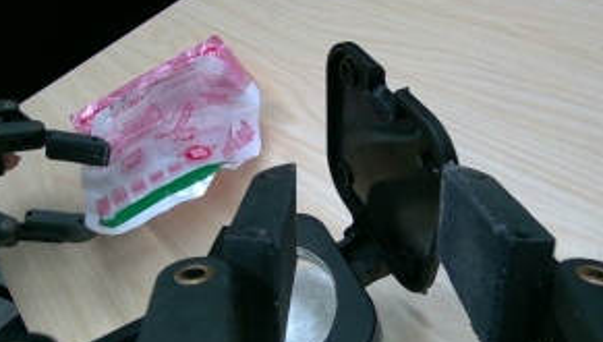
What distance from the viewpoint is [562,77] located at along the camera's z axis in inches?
12.68

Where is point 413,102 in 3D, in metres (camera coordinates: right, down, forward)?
(0.030, -0.018, 0.120)

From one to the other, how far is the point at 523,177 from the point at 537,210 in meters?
0.026

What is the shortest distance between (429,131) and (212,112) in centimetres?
28.8

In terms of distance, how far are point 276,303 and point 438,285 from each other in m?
0.200

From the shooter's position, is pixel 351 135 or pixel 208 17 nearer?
pixel 351 135

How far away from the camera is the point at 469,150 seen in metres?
0.305

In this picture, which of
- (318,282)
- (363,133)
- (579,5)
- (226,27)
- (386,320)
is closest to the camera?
(363,133)

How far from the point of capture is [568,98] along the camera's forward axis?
1.013ft

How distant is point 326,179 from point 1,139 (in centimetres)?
21.1

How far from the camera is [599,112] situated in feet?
0.965

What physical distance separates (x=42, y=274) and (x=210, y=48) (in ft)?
0.783

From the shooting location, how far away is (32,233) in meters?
0.275

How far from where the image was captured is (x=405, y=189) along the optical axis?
0.143 meters

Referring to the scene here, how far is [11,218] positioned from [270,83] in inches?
8.83

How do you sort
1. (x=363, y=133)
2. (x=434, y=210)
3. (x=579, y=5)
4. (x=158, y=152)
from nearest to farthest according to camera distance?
1. (x=434, y=210)
2. (x=363, y=133)
3. (x=158, y=152)
4. (x=579, y=5)

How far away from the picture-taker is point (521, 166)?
11.22 inches

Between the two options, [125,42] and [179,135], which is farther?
[125,42]

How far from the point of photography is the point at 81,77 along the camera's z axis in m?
0.507

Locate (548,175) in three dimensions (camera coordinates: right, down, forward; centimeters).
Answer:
(15.7, 0.3, 27.5)

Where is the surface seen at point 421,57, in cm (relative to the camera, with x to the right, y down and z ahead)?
(10.3, -9.7, 37.8)

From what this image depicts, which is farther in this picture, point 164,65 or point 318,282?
point 164,65

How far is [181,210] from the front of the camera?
34.3 centimetres
